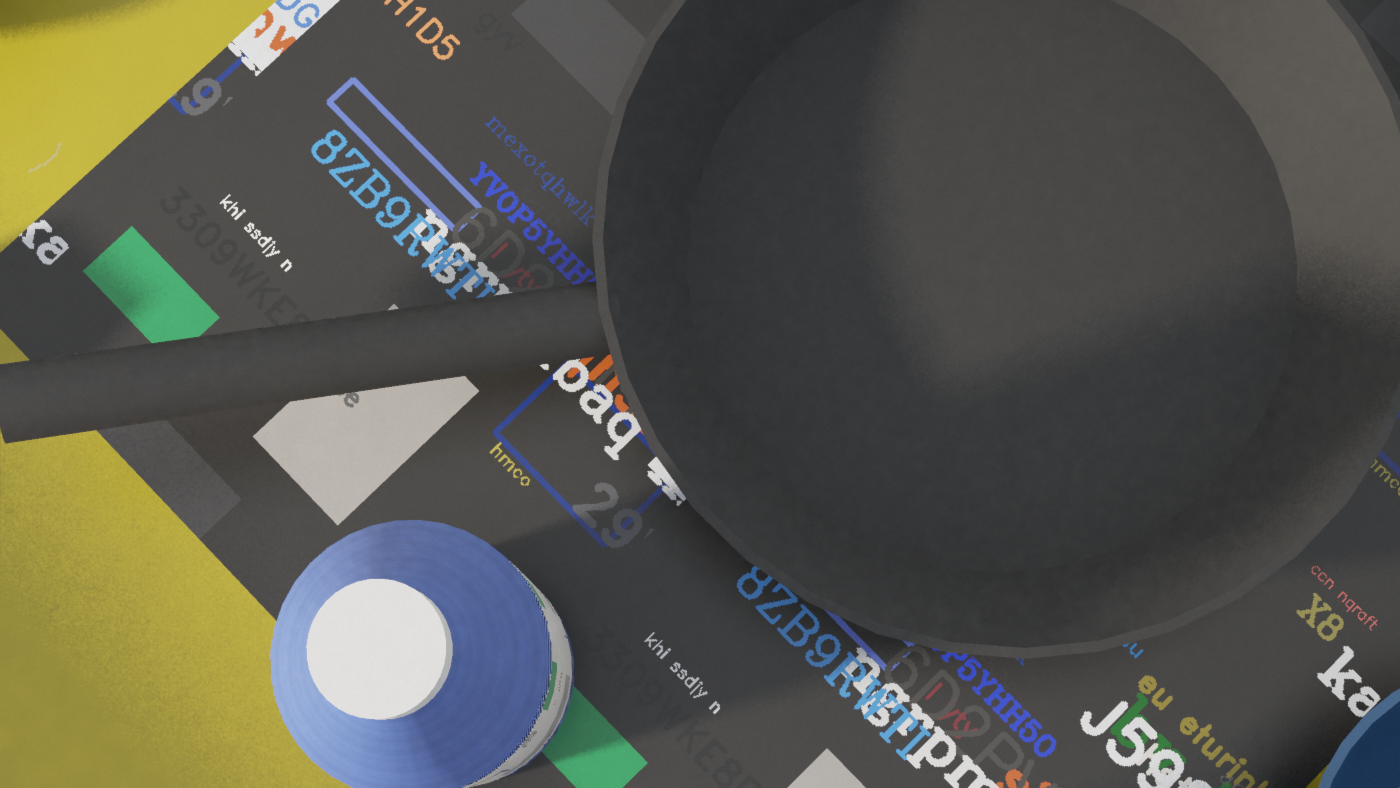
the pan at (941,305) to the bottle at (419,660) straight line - 251 mm
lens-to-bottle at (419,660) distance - 472 mm
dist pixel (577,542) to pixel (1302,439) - 216 mm
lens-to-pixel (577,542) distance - 659 mm
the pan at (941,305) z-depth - 666 mm
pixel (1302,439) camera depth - 642 mm
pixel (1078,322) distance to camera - 666 mm
